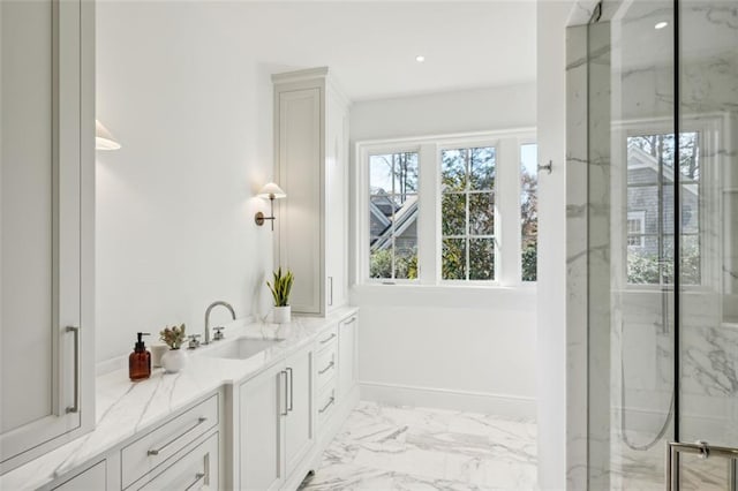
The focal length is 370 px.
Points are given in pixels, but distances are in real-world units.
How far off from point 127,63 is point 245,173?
3.27 ft

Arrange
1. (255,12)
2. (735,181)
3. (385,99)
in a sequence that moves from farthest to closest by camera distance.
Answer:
(385,99) > (255,12) > (735,181)

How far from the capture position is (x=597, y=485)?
1.32 m

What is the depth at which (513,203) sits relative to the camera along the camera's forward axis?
3.08 meters

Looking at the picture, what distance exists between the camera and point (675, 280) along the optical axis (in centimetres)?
97

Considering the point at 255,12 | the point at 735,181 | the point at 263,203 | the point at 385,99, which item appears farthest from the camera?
the point at 385,99

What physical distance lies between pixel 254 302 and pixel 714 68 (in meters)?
2.54

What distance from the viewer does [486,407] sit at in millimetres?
3064

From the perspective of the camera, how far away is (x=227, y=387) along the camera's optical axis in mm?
1472

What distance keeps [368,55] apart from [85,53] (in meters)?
1.92

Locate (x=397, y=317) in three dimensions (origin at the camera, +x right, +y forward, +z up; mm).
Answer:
(249, 3289, -636)

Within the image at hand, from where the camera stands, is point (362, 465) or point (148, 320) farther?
point (362, 465)

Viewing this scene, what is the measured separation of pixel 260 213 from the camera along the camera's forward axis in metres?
2.72

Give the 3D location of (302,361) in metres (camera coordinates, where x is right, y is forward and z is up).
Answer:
(-0.38, 2.13, -0.66)

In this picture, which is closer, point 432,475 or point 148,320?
point 148,320

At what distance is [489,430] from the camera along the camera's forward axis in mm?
2789

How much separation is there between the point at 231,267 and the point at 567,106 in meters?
2.03

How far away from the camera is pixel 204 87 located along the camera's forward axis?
2170 millimetres

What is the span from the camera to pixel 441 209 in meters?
3.29

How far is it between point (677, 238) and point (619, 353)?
47cm

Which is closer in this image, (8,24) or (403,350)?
(8,24)

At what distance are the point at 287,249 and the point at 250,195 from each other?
515 millimetres

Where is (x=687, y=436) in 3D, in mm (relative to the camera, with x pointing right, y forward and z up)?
(785, 917, -470)
